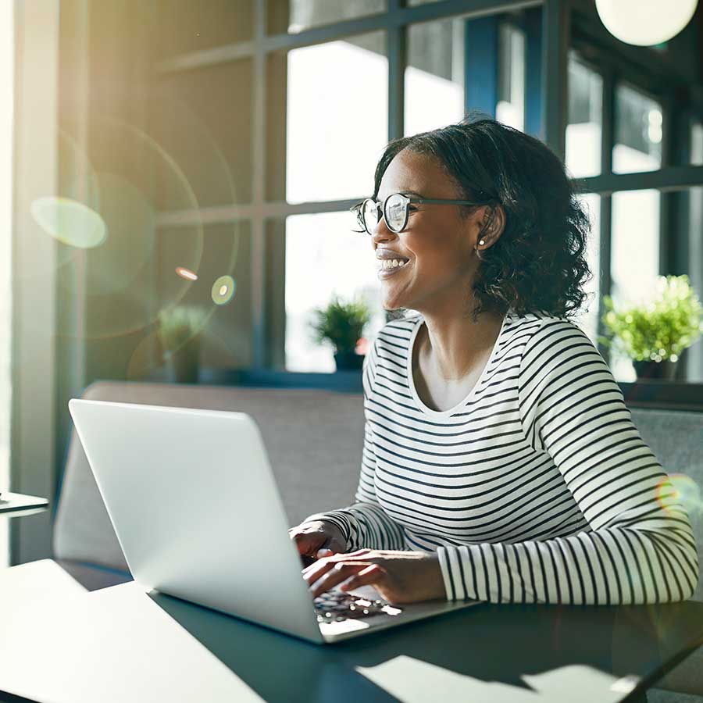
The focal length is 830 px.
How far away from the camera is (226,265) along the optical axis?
2910 mm

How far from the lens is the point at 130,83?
2975 mm

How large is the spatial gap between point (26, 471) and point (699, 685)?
2234 mm

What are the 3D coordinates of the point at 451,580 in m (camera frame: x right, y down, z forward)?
(0.12, 0.26, 0.96)

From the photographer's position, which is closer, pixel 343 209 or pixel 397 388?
pixel 397 388

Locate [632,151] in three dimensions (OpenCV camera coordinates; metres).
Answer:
(1.57, -1.12, 4.62)

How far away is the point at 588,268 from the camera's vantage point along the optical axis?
4.82 feet

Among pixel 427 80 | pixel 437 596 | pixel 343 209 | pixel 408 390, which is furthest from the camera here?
pixel 427 80

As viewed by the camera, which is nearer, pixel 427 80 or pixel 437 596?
pixel 437 596

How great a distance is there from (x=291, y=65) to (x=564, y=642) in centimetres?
238

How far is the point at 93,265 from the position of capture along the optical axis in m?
2.90

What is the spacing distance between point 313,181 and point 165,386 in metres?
0.89

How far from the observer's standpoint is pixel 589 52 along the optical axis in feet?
10.8

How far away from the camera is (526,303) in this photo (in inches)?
54.2

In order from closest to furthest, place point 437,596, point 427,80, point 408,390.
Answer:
1. point 437,596
2. point 408,390
3. point 427,80

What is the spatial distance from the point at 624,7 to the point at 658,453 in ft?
3.61

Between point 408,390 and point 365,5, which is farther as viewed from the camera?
point 365,5

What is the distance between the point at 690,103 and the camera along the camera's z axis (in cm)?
454

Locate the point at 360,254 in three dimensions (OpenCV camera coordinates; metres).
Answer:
(0.03, -0.31, 2.62)

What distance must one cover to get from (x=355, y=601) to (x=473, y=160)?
2.52 ft

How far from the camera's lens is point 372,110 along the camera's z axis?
2.77 m

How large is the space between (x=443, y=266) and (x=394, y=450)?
0.32m

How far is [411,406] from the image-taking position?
1.38m
